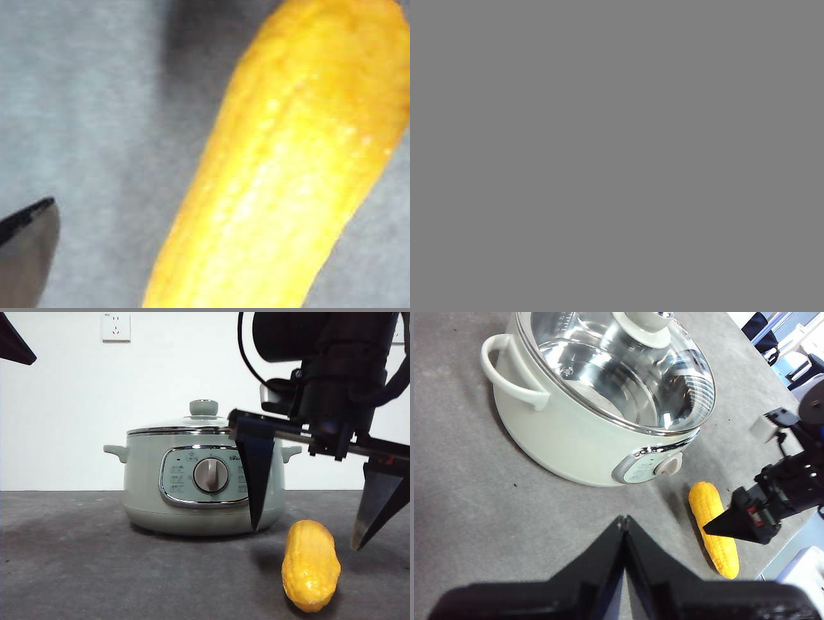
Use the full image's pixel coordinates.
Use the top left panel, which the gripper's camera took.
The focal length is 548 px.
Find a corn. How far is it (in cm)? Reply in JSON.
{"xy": [284, 190], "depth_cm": 12.5}
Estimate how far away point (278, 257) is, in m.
0.133
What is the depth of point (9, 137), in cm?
18.0
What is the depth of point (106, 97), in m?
0.171
